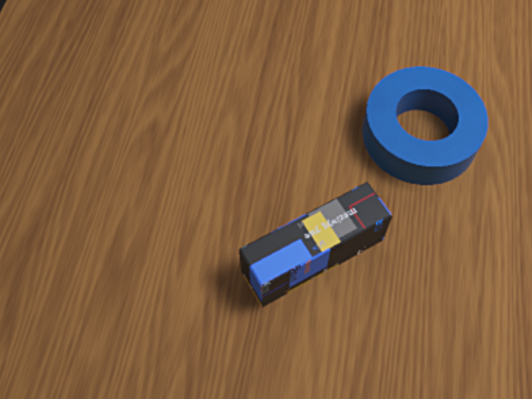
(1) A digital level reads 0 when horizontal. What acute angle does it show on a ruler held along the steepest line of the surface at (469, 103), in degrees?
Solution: 0 deg
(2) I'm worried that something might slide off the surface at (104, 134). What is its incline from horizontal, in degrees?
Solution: 0 deg
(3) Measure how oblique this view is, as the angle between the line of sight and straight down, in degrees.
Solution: 27 deg
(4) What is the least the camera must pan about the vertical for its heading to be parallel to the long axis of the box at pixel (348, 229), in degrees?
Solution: 61 deg
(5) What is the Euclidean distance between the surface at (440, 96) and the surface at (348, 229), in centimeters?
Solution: 10 centimeters
